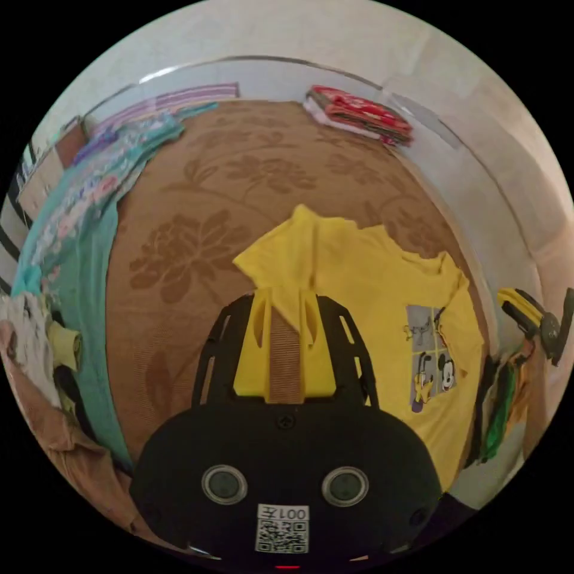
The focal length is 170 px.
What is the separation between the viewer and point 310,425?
0.149 ft

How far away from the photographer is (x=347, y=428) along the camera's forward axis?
44 millimetres
